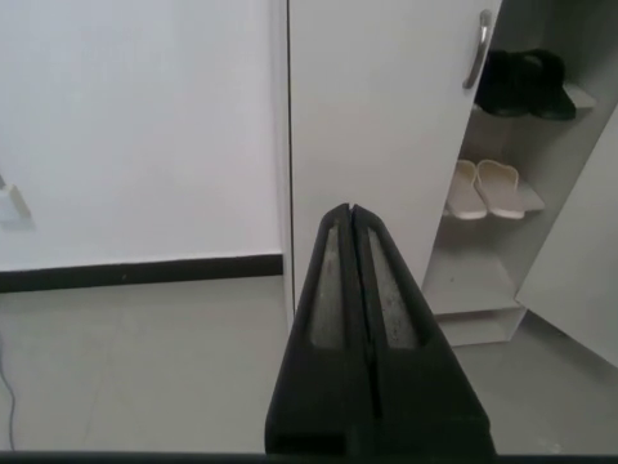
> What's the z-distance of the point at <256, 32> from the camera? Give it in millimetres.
about 834 mm
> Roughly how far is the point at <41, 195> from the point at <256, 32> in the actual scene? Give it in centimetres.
about 64 cm
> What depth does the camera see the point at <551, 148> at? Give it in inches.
about 35 in
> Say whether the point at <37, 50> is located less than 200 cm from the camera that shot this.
yes
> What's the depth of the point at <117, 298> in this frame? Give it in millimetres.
about 1182 mm
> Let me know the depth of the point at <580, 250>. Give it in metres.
about 0.84 m
